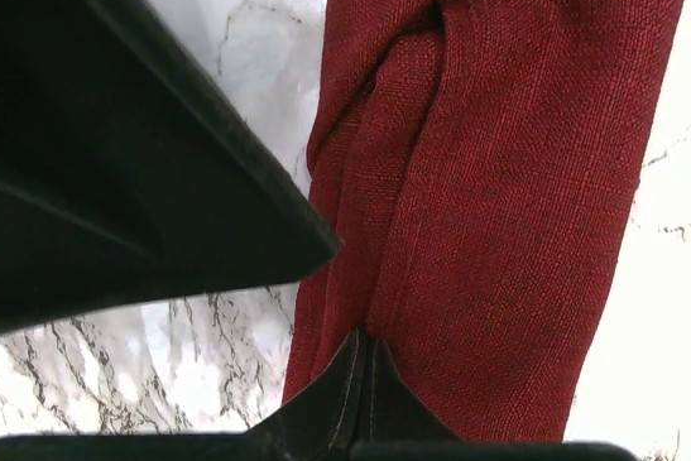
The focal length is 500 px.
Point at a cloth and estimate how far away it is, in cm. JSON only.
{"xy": [479, 139], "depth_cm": 12.3}
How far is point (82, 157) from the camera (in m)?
0.06
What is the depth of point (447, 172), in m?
0.12
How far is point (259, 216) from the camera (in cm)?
8.5
